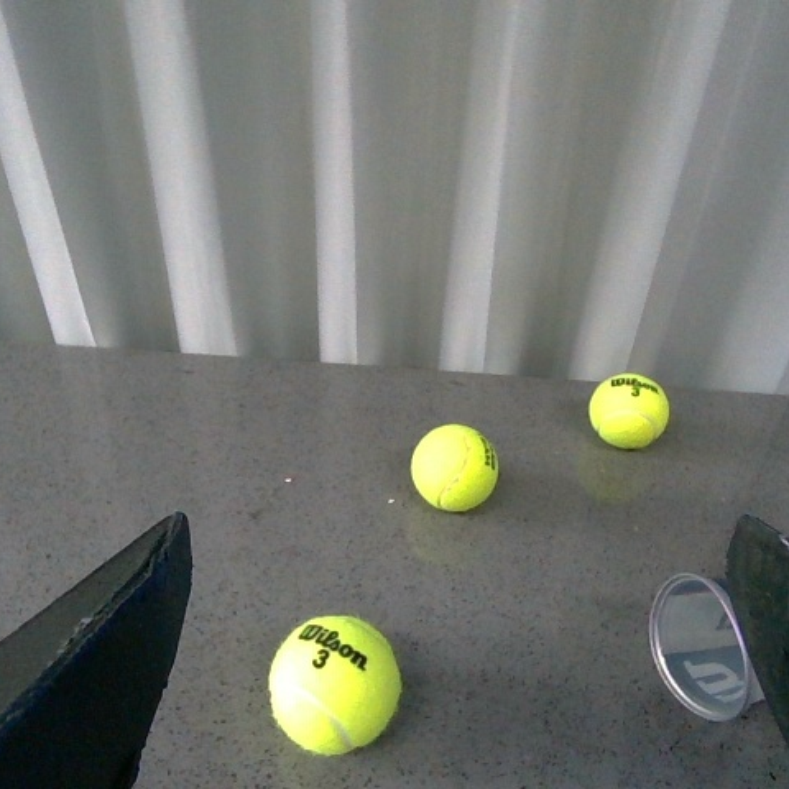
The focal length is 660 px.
> fingertips to the yellow-green ball at column 334, row 669, full move in tool frame pls
Give it in m.
left: 0.038 / down: 0.202 / forward: 0.134
